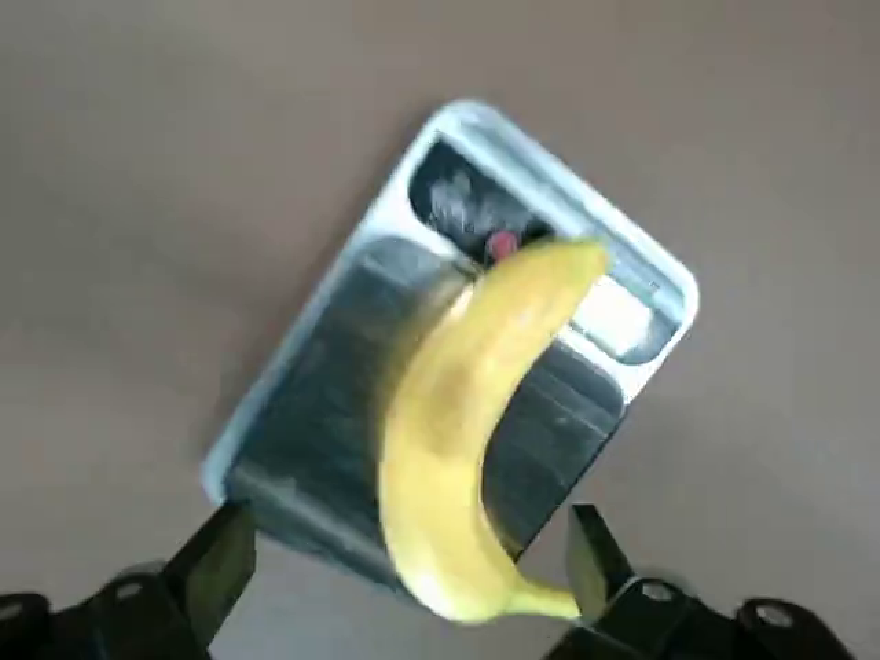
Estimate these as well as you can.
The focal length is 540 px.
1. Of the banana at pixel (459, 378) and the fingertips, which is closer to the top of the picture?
The banana at pixel (459, 378)
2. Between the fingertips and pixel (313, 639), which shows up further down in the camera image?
Pixel (313, 639)
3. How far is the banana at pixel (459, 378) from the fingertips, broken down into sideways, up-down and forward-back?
Right by 0.014 m, up by 0.030 m, forward by 0.047 m
